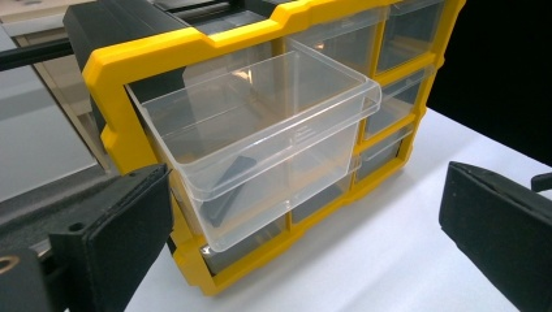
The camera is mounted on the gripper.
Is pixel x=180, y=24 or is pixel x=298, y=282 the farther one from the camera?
Pixel x=298, y=282

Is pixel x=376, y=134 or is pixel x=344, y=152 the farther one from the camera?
Pixel x=376, y=134

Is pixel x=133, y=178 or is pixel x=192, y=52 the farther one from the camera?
Pixel x=192, y=52

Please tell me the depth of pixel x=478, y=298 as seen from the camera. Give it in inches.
Around 13.6 inches

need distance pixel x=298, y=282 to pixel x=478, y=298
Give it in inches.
Around 8.7 inches

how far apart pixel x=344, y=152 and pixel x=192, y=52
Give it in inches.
Around 4.6 inches

